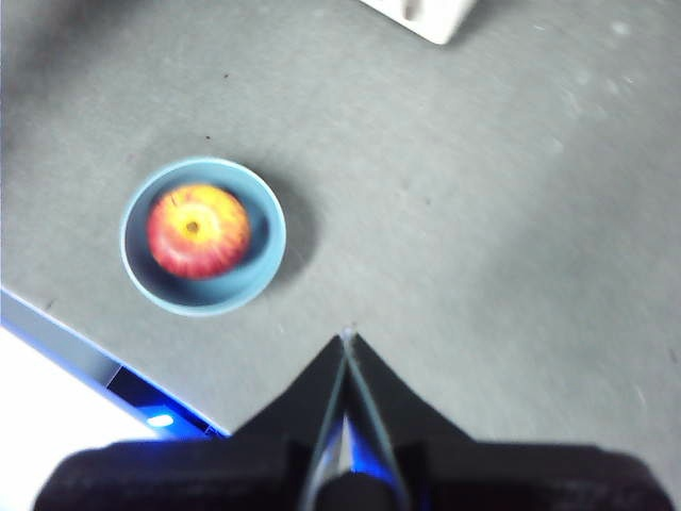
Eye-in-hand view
The apple seen at 198,229 vs the spot at pixel 330,129: is the first one farther from the camera?
no

Judging from the image, how far is the spot at pixel 39,365 from the apple seen at 198,229?
18.7cm

Give the depth of the spot at pixel 624,416 relative to the camera.
39.9cm

How far off is the spot at pixel 555,96 from whoever took this picture?
44.3cm

The spot at pixel 313,220 — depth?
42.0cm

Which of the spot at pixel 384,475 or the spot at pixel 275,216 is the shorter distance from the camera?
the spot at pixel 384,475

How far back from the lens is the spot at pixel 39,365?
39.7cm

Checking: how far is the spot at pixel 384,475 from the spot at pixel 555,96?
44.6cm

